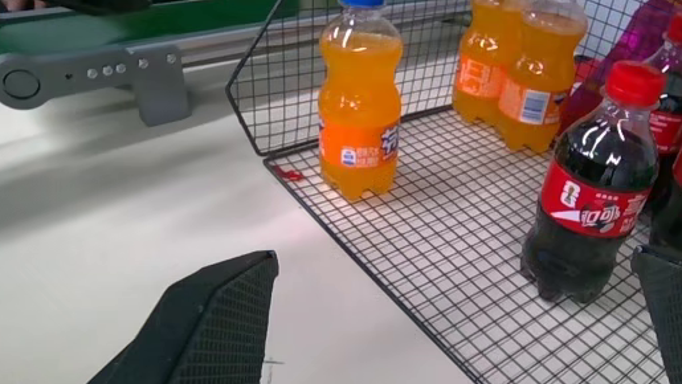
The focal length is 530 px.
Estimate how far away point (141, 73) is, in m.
0.437
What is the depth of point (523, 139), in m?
0.480
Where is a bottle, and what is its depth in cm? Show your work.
Pixel: (356, 92)
Edge pixels: (322, 87), (396, 87)
Size in the image = 396 − 322 = 74 px
True size ≈ 5.3 cm
Distance from the camera = focal length × true size / size in the image = 530 × 5.3 / 74 = 38.0 cm
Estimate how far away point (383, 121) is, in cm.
37.5
